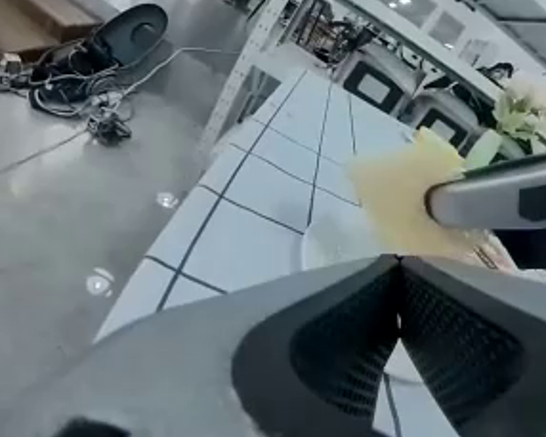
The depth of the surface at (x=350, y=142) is 16 inches.
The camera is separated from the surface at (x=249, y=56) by 35 inches.
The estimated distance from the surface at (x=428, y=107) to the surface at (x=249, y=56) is 31 inches.
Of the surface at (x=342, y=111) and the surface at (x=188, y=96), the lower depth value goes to the surface at (x=342, y=111).
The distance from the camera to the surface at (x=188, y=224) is 7 inches.
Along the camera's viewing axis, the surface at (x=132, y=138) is 52 inches out.
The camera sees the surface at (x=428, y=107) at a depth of 42 inches.
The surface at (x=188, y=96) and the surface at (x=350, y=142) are 58 inches apart.
